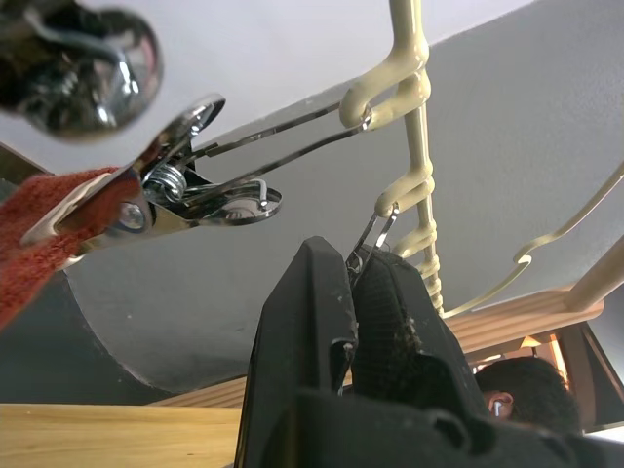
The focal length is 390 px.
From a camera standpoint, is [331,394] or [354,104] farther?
[354,104]

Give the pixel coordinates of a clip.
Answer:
[370, 235]

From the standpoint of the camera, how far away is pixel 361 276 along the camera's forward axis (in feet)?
0.286

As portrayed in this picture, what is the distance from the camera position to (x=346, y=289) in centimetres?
7.3

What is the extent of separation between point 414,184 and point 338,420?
102 millimetres

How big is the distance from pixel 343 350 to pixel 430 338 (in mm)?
15

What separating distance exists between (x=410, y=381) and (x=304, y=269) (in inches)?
1.14

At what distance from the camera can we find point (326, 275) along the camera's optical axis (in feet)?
0.245

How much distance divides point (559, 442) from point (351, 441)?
2.8 centimetres

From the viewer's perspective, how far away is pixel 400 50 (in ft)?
0.294

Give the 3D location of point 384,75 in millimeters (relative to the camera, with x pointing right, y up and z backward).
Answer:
(17, 37, -90)

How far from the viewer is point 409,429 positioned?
0.045 metres

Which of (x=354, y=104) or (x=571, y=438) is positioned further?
(x=354, y=104)

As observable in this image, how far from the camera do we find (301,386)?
5.9 centimetres

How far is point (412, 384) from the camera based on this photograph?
0.205ft

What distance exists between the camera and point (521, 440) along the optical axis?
0.047 m

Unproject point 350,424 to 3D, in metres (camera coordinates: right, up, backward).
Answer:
(0.004, -0.022, -0.044)
